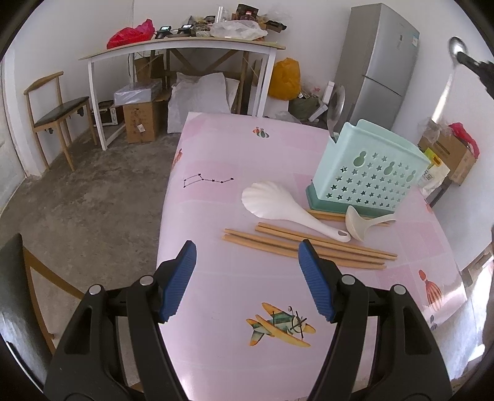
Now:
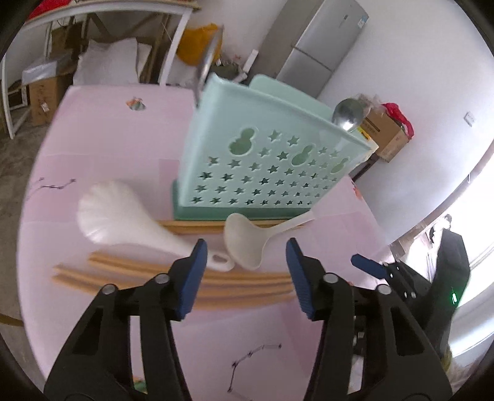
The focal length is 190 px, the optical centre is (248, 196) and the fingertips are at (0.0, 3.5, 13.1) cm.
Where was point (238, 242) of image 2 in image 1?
[352, 225]
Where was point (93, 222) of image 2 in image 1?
[257, 204]
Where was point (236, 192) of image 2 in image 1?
[352, 192]
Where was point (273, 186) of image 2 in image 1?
[373, 189]
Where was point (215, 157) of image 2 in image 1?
[346, 167]
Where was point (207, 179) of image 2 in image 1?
[338, 181]
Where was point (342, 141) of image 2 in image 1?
[411, 158]
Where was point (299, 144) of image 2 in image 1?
[387, 161]
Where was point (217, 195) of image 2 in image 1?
[341, 193]
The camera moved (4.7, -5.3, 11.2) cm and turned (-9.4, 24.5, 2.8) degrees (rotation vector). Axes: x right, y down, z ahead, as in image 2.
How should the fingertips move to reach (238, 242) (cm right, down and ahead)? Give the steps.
Same point in image 1: (352, 225)
Lens distortion: large, but it mostly cancels out here
Without the rotation = (352, 225) rotated by (9.4, -24.5, -2.8) degrees = (262, 189)
Parallax in y = 189 - 242 = -53 px
Pixels from centre = 189 - 196 = -7 px
Depth = (focal length · move down - pixels from centre · move ahead) / parallax = (190 · (-5.3) - (-7) · 11.2) / (-53) = (-1007 - (-78.4)) / (-53) = -928.6 / (-53) = 17.5 cm
Right of the camera = (x - centre x) · depth / focal length = (238 - 248) · 17.5 / 190 = -0.9 cm
Down from the camera = (y - centre y) · depth / focal length = (242 - 196) · 17.5 / 190 = 4.2 cm
From the fingertips = (right, down, depth) - fingertips = (-0.9, 4.2, 17.5) - (0.0, 3.5, 13.1) = (-0.9, 0.7, 4.4) cm
Would the fingertips close on that exact spot? no
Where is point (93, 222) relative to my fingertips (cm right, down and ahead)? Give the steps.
Same point in image 1: (257, 204)
Lens distortion: too large to triangulate
Estimated depth ≈ 12.9 cm
Right of the camera ≈ -14.1 cm
Down from the camera ≈ 2.4 cm
From the fingertips = (right, down, depth) - fingertips = (-14.1, 2.4, 12.9) - (0.0, 3.5, 13.1) = (-14.1, -1.1, -0.2) cm
Would the fingertips close on that exact spot? no
